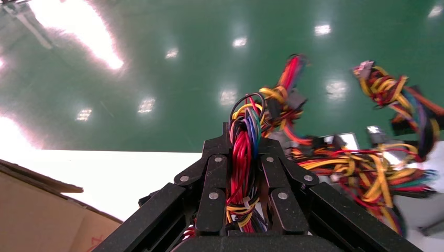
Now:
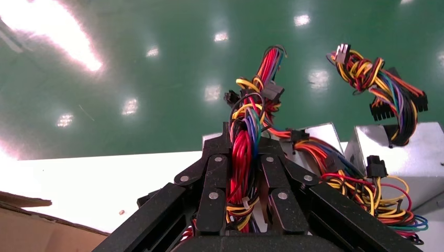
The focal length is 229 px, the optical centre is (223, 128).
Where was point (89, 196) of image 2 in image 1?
[109, 188]
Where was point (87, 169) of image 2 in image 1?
[109, 163]
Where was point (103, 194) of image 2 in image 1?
[122, 188]
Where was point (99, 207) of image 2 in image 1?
[118, 199]
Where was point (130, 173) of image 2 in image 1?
[149, 170]
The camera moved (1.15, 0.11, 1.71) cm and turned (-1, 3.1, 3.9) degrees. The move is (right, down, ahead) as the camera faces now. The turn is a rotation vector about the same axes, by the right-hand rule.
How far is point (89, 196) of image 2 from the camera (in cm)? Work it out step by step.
Same point in image 1: (109, 188)
Lens distortion: small
Without the rotation = (109, 188) rotated by (1, -3.1, -3.9) degrees = (98, 194)
Disparity in x = 98 - 89 = 9 px, too small to triangulate
Depth ≈ 47.2 cm
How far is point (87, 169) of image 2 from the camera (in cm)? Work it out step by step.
Same point in image 1: (109, 163)
Lens distortion: small
Without the rotation = (109, 163) rotated by (1, -3.1, -3.9) degrees = (96, 168)
Disparity in x = 96 - 87 = 9 px, too small to triangulate
Depth ≈ 50.7 cm
